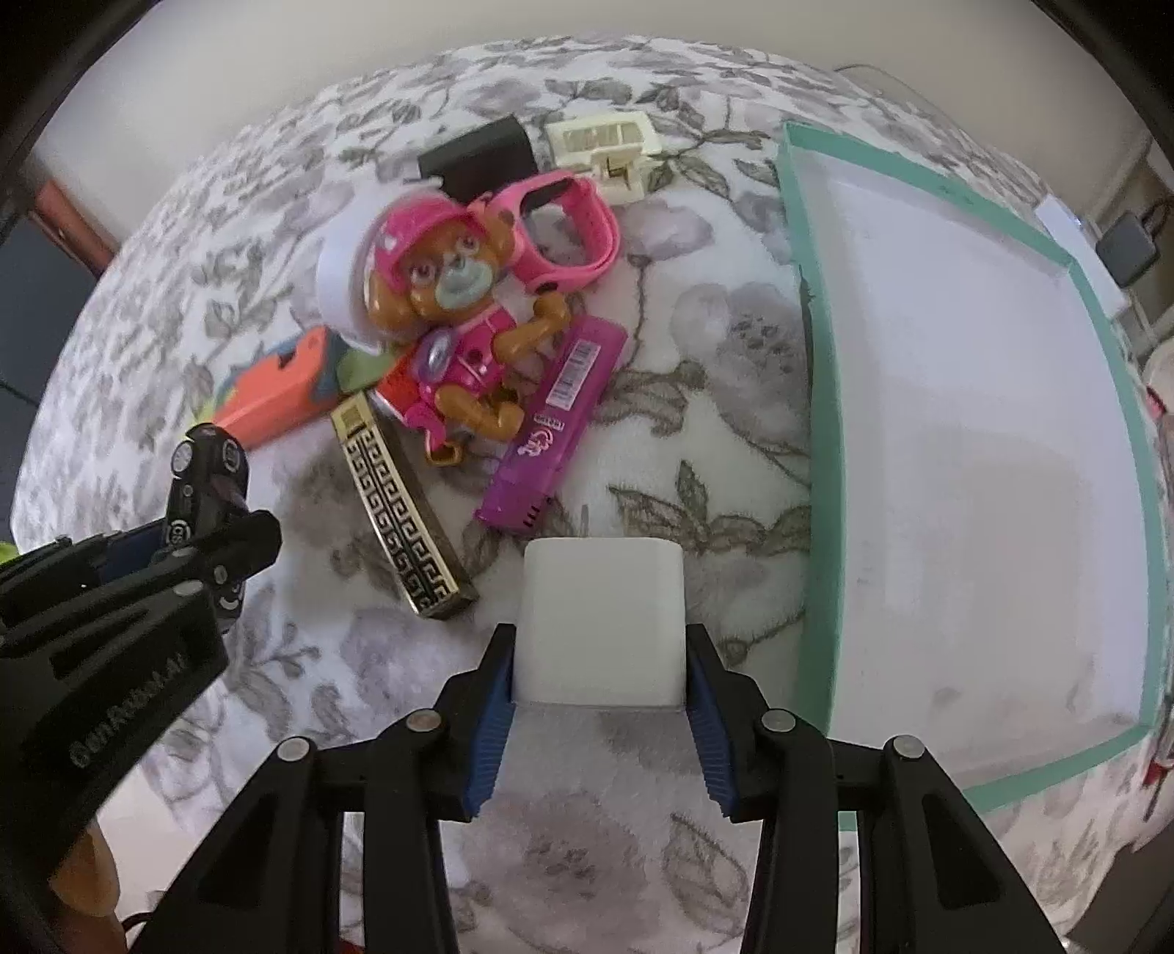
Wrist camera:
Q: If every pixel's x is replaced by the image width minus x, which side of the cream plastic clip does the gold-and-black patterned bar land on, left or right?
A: Right
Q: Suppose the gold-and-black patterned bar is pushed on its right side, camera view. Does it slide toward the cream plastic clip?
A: No
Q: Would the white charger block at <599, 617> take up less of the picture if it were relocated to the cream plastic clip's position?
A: Yes
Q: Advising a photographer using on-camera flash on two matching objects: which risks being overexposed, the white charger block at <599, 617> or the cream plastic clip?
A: The white charger block
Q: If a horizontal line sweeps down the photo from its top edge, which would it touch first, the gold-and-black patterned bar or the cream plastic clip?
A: The cream plastic clip
